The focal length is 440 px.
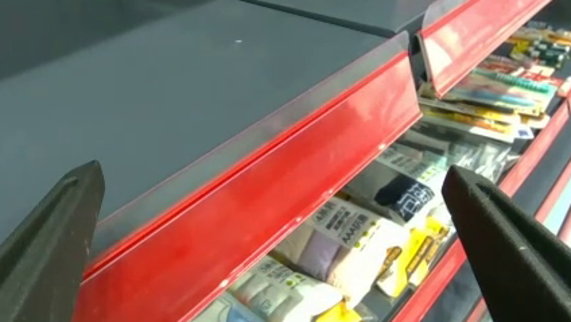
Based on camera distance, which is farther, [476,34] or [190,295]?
[476,34]

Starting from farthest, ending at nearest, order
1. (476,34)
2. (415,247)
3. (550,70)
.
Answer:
(550,70) > (415,247) > (476,34)

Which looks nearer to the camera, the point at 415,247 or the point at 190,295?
the point at 190,295

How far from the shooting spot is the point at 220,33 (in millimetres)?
293

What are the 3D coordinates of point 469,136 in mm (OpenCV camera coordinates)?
(337, -42, 867)

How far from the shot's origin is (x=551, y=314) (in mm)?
86

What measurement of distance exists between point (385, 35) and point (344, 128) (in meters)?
0.08

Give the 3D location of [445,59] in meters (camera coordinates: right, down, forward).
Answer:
(0.097, -0.062, 0.292)

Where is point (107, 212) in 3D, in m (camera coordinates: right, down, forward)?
(-0.067, 0.019, 0.160)

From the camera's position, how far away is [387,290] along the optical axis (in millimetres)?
634

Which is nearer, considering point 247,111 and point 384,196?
point 247,111

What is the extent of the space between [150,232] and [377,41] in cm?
18.0

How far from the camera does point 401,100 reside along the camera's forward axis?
0.876 ft

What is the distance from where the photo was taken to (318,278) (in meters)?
0.62

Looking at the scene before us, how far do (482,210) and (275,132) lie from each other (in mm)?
107

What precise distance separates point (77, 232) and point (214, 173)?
7.9 cm

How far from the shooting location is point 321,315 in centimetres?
58.0

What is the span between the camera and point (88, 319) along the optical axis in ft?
0.46

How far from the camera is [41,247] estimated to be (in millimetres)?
89

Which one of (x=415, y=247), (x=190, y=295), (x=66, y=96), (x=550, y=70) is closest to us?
(x=190, y=295)

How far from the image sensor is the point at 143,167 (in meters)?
0.18

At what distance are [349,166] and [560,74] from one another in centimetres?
112.2

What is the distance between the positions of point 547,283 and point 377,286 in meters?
0.57
